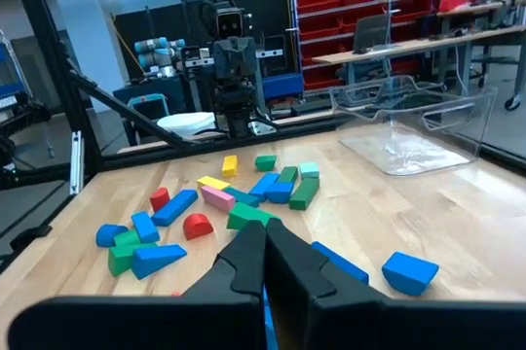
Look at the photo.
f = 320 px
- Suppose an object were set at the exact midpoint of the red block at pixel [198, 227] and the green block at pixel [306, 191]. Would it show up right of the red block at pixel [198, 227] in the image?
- Yes
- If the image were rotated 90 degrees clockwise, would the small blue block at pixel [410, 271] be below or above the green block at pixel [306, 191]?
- Below
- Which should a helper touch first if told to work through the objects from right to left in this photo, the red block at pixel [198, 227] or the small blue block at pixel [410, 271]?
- The small blue block
